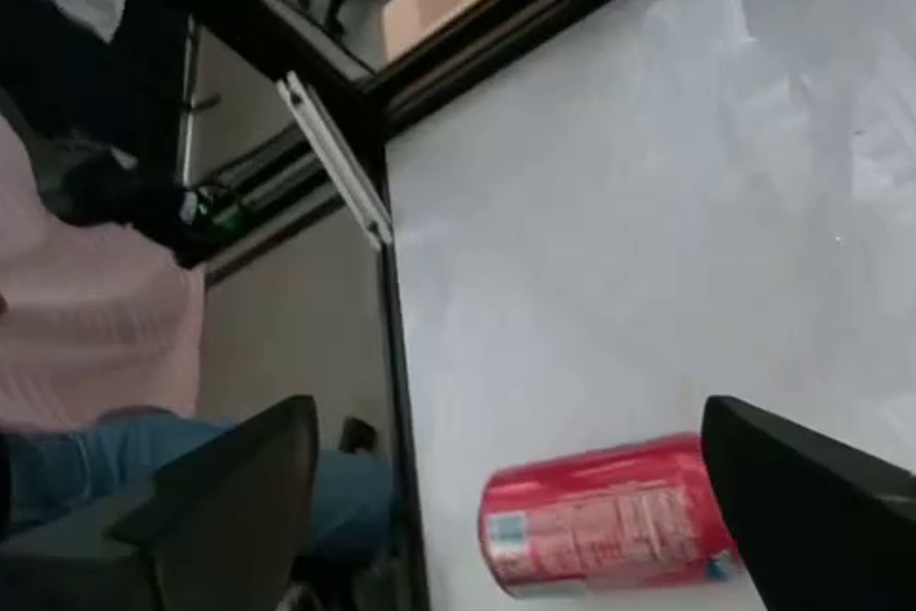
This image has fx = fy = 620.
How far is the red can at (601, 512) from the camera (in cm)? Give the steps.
Physical size: about 5.9 cm
Opposite edges: (590, 453), (617, 589)
Size in pixels = sqrt((617 - 590)^2 + (589 - 453)^2) = 139 px
Distance = focal length * physical size / size in pixels = 620 * 5.9 / 139 = 26.3 cm
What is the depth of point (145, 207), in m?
0.570
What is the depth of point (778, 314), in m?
0.319
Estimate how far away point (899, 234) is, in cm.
29.9
